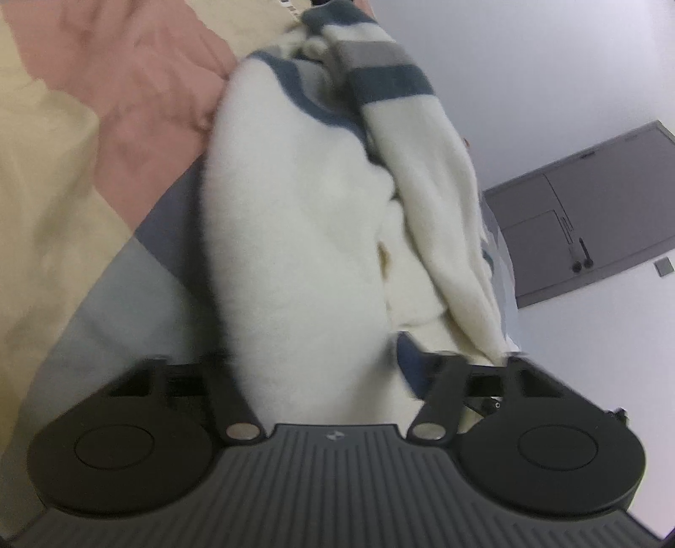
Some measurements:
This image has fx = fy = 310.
[INFO] the cream-white fleecy sweater at (295,235) ↔ the bedspread at (85,176) distance (cm): 10.5
[INFO] camera-to-bedspread at (85,176) distance (cm): 9.7
[INFO] farther object (the point at (76,197) | the grey door at (591,218)): grey door at (591,218)
